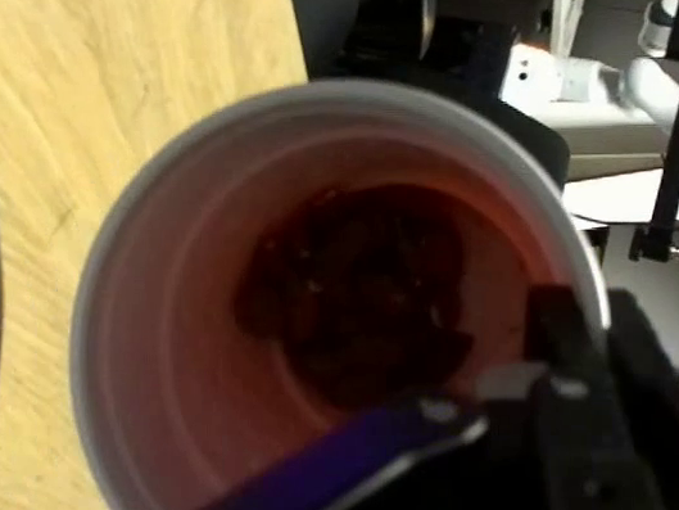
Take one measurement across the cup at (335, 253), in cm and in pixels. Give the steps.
Actual size ≈ 9.6 cm
Endpoints: (72, 375), (538, 161)
Apparent size = √((538 - 72)² + (375 - 161)²) = 513 px
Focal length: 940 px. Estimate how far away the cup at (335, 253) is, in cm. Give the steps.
Depth = focal length × actual size / apparent size = 940 × 9.6 / 513 = 17.6 cm
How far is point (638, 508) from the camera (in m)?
0.095
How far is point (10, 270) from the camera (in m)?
0.302
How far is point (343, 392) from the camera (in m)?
0.224
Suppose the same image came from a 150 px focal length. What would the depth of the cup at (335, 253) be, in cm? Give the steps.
Depth = focal length × actual size / apparent size = 150 × 9.6 / 513 = 2.8 cm
